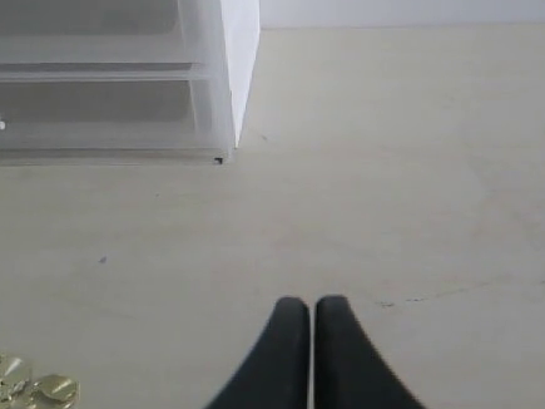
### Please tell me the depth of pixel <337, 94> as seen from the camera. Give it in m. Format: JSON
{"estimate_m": 0.544}

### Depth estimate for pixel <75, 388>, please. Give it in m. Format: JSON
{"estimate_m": 0.323}

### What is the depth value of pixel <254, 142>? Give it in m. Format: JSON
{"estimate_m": 0.491}

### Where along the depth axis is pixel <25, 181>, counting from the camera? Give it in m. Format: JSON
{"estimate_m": 0.466}

